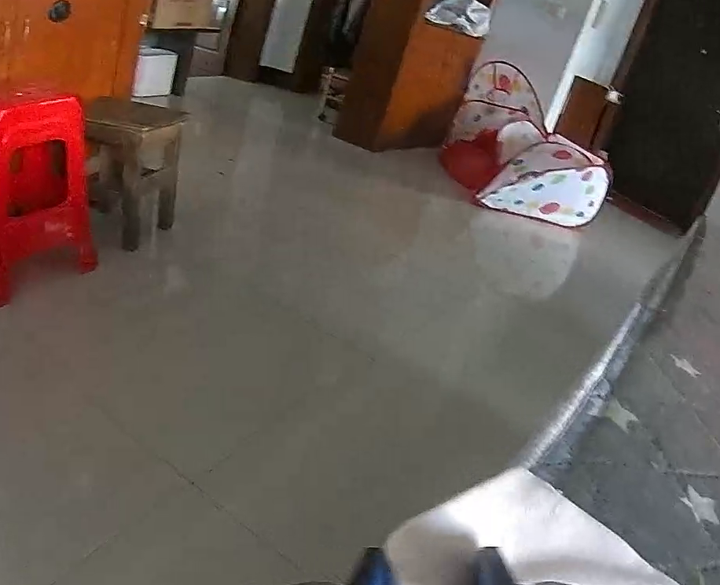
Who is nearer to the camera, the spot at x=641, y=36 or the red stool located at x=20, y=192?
The red stool located at x=20, y=192

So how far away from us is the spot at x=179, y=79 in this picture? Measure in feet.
Around 11.7 feet

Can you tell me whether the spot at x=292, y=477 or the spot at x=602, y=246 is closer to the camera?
The spot at x=292, y=477

